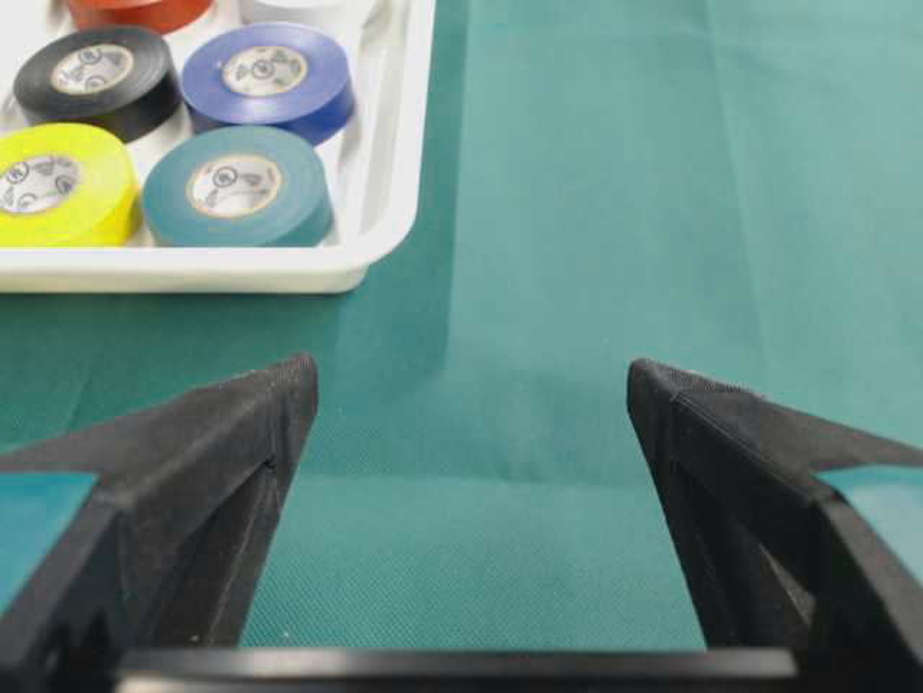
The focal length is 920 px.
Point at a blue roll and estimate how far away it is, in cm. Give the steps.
Location: (270, 72)
Edge pixels: (184, 70), (350, 89)
Span in pixels = sqrt((350 - 184)^2 + (89 - 70)^2) = 167 px
Actual span ≈ 7.6 cm
Depth = focal length * actual span / span in pixels = 920 * 7.6 / 167 = 41.9 cm
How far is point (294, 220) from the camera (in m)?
0.351
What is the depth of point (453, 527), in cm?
28.8
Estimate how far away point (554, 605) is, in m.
0.271
